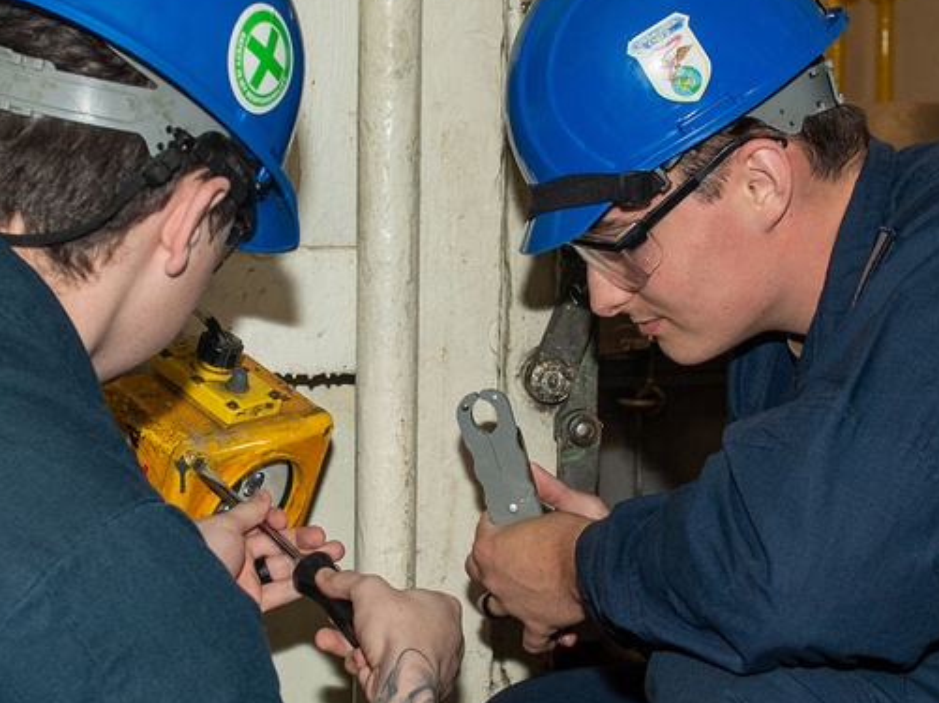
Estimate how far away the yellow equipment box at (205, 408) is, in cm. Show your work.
Edges: (125, 373), (307, 524)
Actual size ≈ 26.5 cm
Size in pixels = sqrt((307 - 125)^2 + (524 - 373)^2) = 236 px
Focal length ≈ 1690 px
Depth = focal length * actual size / size in pixels = 1690 * 26.5 / 236 = 189.8 cm
